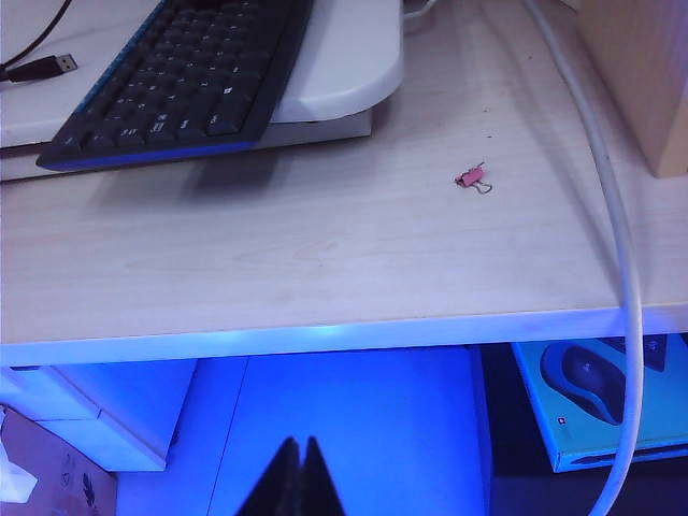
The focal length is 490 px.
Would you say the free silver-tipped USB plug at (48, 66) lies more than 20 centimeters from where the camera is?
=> yes
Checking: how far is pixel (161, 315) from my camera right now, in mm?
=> 286 millimeters
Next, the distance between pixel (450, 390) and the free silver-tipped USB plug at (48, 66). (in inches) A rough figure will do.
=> 34 inches
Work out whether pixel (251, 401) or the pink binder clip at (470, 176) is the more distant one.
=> pixel (251, 401)
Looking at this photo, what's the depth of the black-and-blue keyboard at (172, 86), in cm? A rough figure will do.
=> 31 centimeters
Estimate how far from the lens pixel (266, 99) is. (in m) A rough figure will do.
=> 0.29 meters
